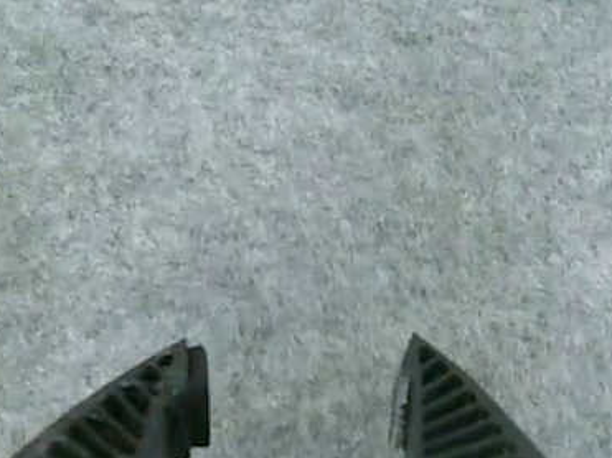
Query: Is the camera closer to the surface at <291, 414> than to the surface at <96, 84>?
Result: yes
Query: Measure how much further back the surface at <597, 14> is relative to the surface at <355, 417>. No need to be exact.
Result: around 7 cm
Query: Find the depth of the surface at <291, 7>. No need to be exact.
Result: around 25 cm
